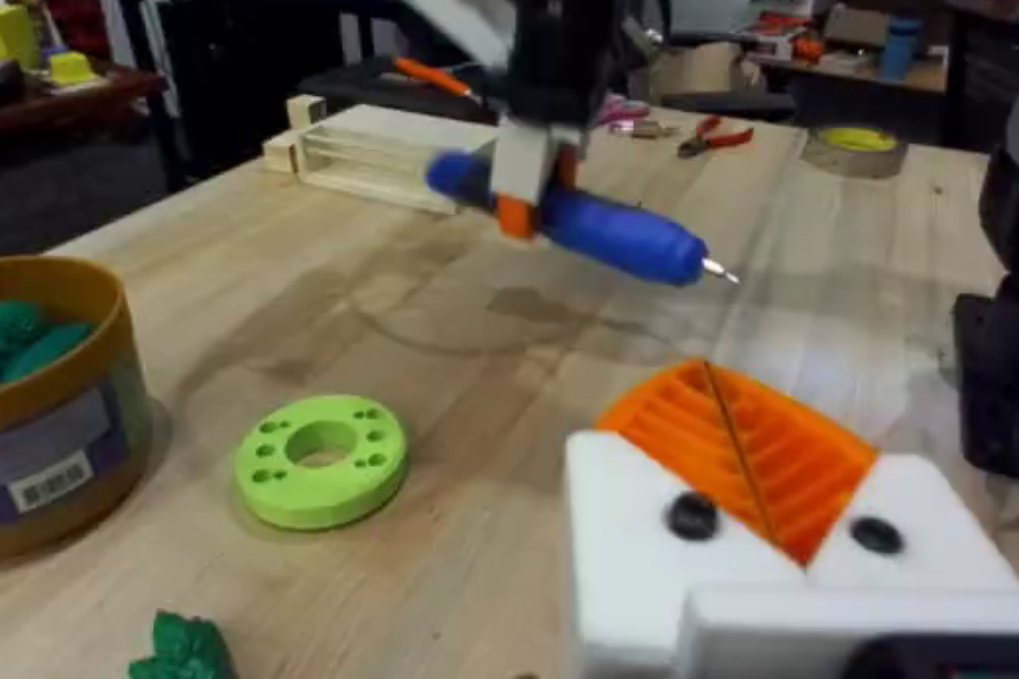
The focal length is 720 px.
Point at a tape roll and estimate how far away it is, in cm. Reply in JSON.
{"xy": [856, 150], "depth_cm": 77.6}
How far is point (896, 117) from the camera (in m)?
1.920
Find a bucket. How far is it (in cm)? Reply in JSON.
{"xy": [30, 453], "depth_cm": 31.2}
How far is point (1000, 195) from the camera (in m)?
0.390
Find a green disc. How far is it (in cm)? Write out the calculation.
Position in the image: (323, 453)
Edges: (235, 462), (406, 462)
Size in the image = 406 - 235 = 171 px
Actual size ~ 8.8 cm
Depth = focal length * actual size / size in the image = 720 * 8.8 / 171 = 37.1 cm
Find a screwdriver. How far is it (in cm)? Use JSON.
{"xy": [620, 235], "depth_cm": 40.1}
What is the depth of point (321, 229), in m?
0.648
